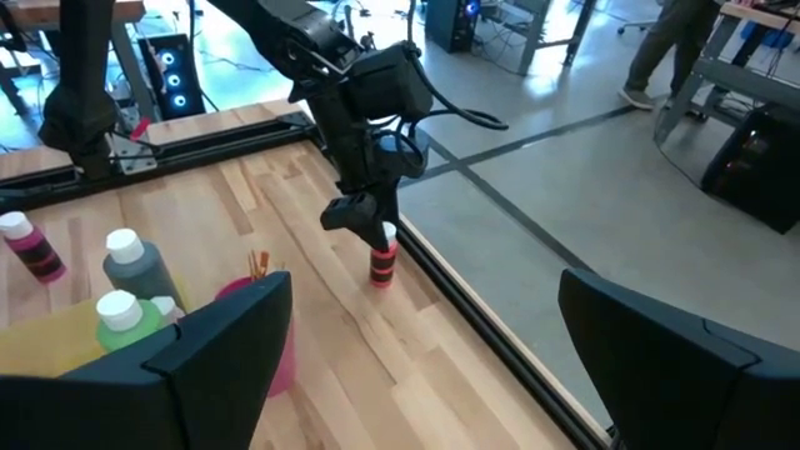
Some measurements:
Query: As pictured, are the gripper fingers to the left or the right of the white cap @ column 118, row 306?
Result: Right
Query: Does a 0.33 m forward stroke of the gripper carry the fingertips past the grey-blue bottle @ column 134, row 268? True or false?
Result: True
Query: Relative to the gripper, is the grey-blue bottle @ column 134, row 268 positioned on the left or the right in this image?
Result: Left
